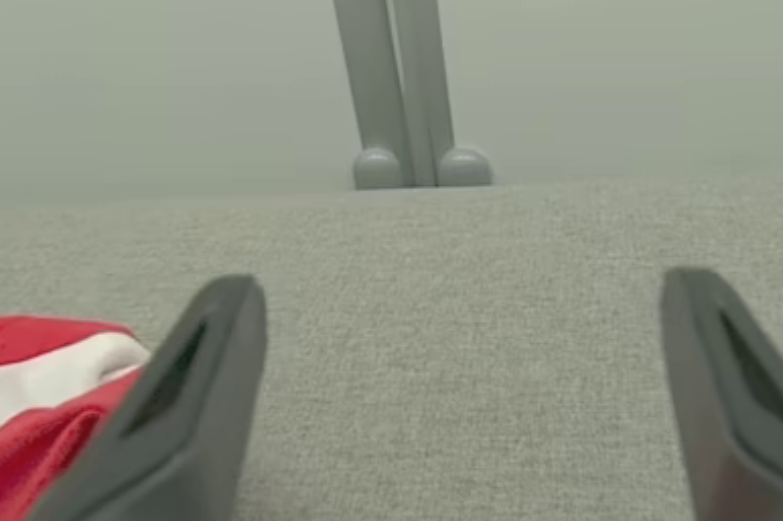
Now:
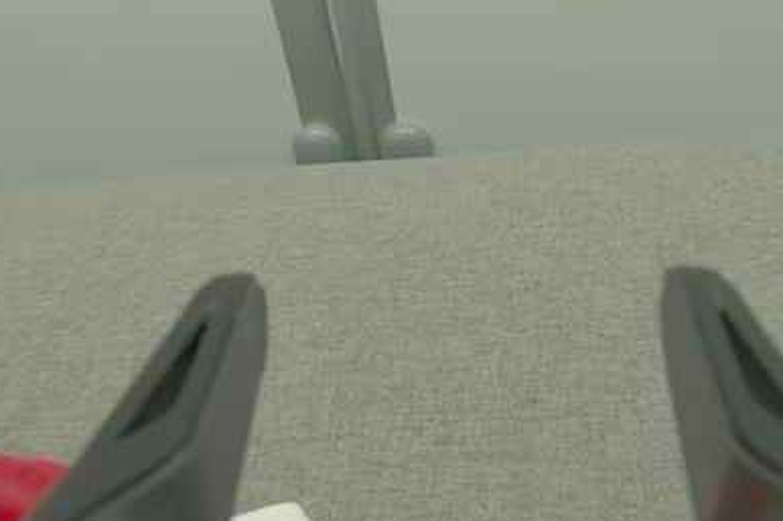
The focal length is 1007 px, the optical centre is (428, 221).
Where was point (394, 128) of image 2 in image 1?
[453, 155]
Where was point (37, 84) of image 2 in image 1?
[106, 101]
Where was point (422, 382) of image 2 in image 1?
[506, 405]
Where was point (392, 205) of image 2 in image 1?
[468, 233]
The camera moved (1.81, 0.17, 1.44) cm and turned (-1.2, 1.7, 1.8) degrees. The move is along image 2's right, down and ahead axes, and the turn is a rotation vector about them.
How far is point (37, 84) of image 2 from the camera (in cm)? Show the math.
Match in image 1: (106, 101)
Lens distortion: small
Without the rotation = (106, 101) rotated by (1.2, -1.7, -1.8) degrees = (68, 89)
Shift in x = 68 - 37 = 31 px
Pixels from centre = 68 - 428 = -360 px
Depth = (focal length * move right - pixels from centre * move ahead) / shift = (1007 * 1.81 - (-360) * 1.44) / 31 = (1822.67 - (-518.4)) / 31 = 2341.07 / 31 = 75.5 cm
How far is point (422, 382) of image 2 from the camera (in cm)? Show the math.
Match in image 1: (506, 405)
Lens distortion: small
Without the rotation = (506, 405) rotated by (1.2, -1.7, -1.8) degrees = (481, 381)
Shift in x = 481 - 422 = 59 px
Pixels from centre = 481 - 428 = 53 px
Depth = (focal length * move right - pixels from centre * move ahead) / shift = (1007 * 1.81 - 53 * 1.44) / 59 = (1822.67 - 76.32) / 59 = 1746.35 / 59 = 29.6 cm
